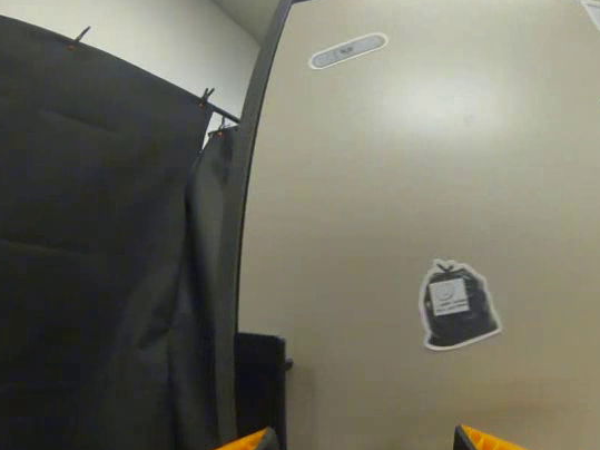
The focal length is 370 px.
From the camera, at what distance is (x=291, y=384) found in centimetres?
21.1

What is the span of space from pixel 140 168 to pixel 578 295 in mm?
1166

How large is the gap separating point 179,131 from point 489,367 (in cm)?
131.9

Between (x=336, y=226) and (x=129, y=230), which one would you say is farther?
(x=129, y=230)

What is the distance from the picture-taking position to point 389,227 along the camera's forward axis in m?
0.21

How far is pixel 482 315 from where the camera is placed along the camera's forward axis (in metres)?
0.17

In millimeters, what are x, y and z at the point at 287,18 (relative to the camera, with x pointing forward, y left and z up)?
(341, 28, 270)

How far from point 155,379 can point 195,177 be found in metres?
0.72

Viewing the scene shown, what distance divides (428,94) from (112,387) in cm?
100.5

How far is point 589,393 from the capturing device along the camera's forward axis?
0.13 metres

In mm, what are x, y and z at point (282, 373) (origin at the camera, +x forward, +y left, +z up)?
(174, 12, -90)

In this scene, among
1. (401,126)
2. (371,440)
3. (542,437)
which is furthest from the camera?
(401,126)

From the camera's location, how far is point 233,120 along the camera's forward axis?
4.842ft

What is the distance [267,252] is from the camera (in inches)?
9.66

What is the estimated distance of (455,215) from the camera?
196 mm

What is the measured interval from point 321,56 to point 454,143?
16.2 cm

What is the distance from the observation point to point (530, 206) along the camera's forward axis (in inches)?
6.95

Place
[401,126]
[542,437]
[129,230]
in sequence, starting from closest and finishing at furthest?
1. [542,437]
2. [401,126]
3. [129,230]

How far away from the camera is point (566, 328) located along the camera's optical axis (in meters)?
0.15

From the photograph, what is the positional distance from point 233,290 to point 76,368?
81.7 centimetres

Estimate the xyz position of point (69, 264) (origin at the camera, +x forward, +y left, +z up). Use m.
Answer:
(0.789, 0.622, -0.088)

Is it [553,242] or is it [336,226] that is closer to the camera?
[553,242]

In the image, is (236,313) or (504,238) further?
(236,313)
